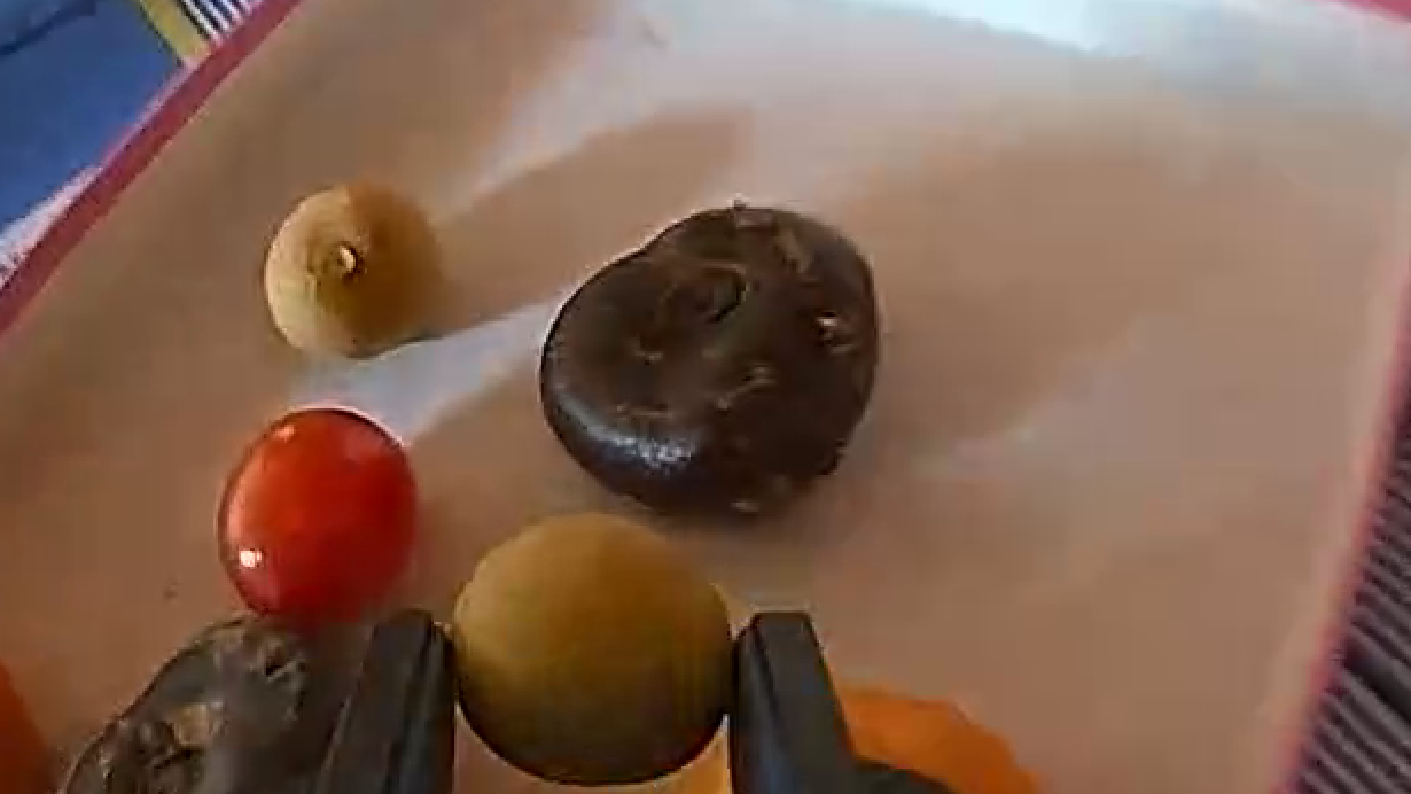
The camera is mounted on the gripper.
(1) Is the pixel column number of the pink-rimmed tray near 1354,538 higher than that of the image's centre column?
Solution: yes
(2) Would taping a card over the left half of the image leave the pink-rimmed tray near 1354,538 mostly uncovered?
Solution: yes
